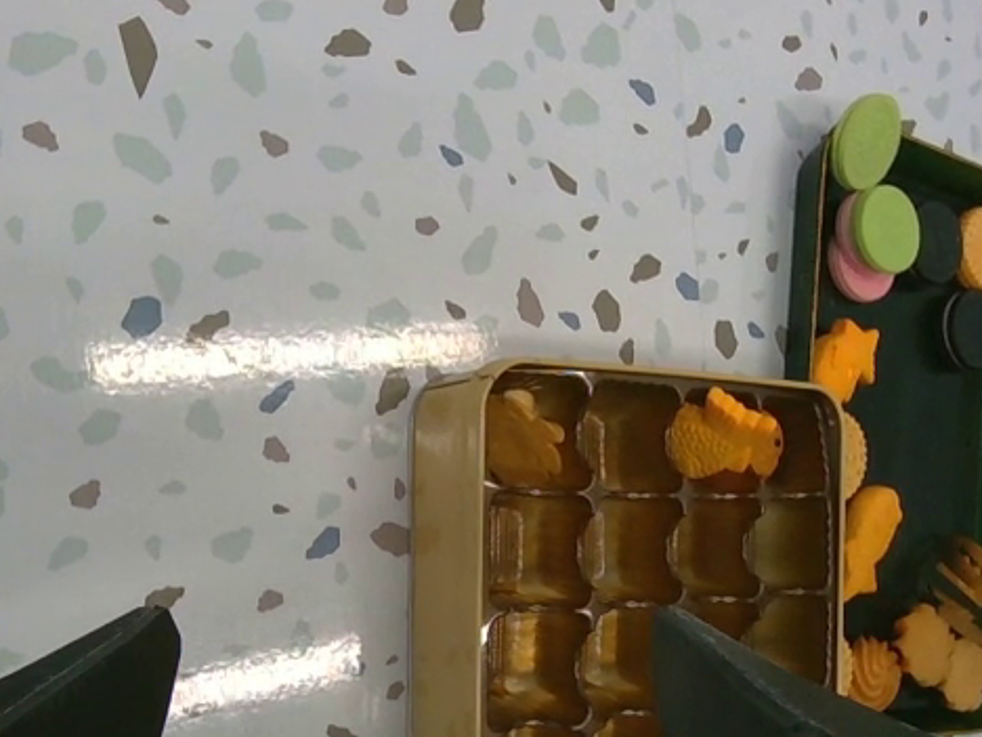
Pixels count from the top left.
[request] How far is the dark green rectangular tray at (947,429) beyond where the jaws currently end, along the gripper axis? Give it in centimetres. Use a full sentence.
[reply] Counting only the direction the gripper points, the dark green rectangular tray at (947,429) is ahead of the jaw tips by 25.7 cm.
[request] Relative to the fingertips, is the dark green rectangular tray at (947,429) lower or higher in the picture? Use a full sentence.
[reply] The dark green rectangular tray at (947,429) is higher in the picture.
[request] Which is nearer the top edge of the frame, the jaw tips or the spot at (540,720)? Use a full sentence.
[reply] The jaw tips are nearer the top of the frame than the spot at (540,720).
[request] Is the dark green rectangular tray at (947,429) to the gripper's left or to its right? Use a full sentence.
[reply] The side of the gripper that the dark green rectangular tray at (947,429) is on is the right.
